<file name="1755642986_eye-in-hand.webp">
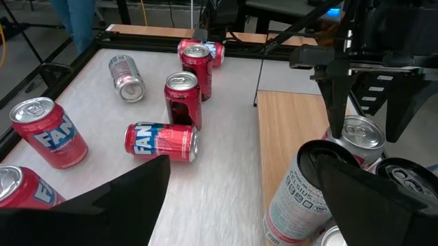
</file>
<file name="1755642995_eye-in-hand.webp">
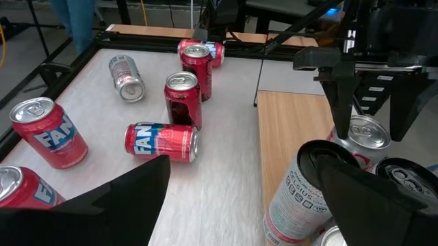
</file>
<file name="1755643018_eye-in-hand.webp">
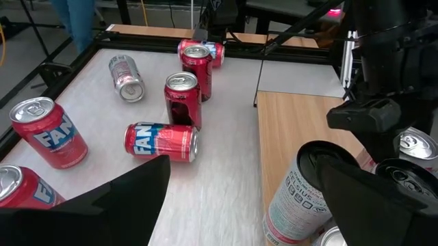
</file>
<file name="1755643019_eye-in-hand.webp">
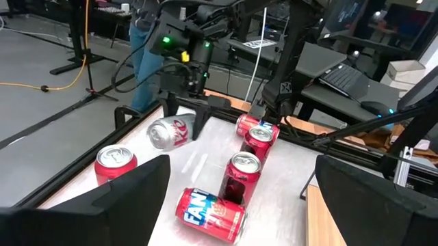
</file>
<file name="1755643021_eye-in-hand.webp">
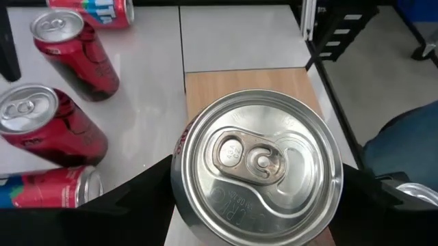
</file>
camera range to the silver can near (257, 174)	8cm
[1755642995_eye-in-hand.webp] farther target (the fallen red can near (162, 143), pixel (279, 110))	Pixel (279, 110)
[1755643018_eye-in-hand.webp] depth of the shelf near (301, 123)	44cm
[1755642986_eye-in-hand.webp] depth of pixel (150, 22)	261cm
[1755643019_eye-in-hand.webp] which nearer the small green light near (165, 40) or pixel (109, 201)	Pixel (109, 201)
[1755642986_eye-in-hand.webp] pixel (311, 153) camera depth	20cm
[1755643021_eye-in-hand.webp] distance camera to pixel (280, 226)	8cm
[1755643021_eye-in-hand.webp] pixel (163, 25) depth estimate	43cm
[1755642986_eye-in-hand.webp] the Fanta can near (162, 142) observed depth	37cm
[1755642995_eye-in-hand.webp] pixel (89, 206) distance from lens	6cm
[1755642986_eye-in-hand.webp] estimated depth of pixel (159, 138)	37cm
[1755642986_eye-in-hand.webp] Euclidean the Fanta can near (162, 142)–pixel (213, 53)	32cm
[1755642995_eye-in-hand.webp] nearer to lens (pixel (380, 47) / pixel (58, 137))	Pixel (380, 47)
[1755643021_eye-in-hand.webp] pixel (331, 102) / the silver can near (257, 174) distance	36cm
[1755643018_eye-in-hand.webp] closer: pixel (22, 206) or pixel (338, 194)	Pixel (338, 194)
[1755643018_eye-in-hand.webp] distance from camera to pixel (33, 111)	32cm
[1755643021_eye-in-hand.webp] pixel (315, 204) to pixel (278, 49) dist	40cm
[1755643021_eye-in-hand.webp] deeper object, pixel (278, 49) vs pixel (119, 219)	Pixel (278, 49)
